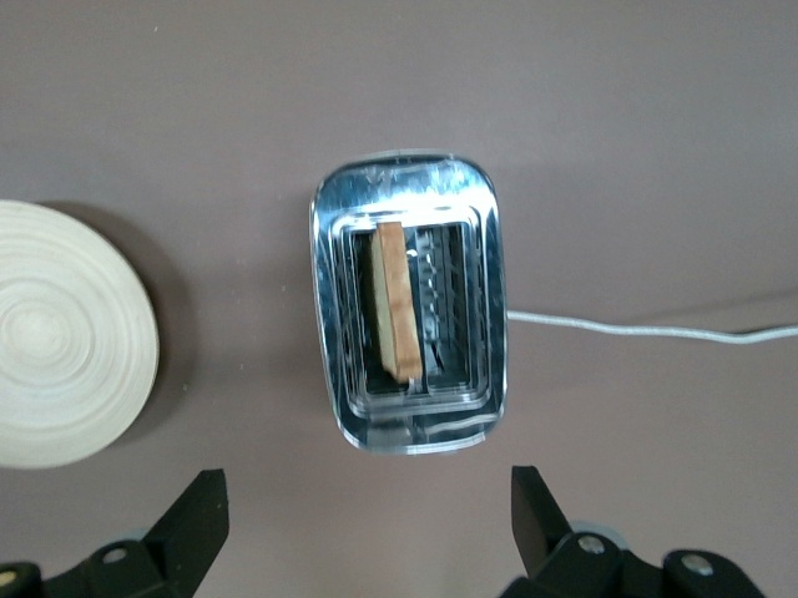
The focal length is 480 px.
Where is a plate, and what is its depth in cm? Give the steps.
Location: (79, 330)
Edge pixels: (79, 222), (79, 459)
Size in the image = 459 - 222 = 237 px
True size: about 27.5 cm
Distance = focal length * true size / size in the image = 480 * 27.5 / 237 = 55.7 cm
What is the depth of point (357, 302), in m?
0.394
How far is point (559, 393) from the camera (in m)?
0.604
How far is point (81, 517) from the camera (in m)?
0.615
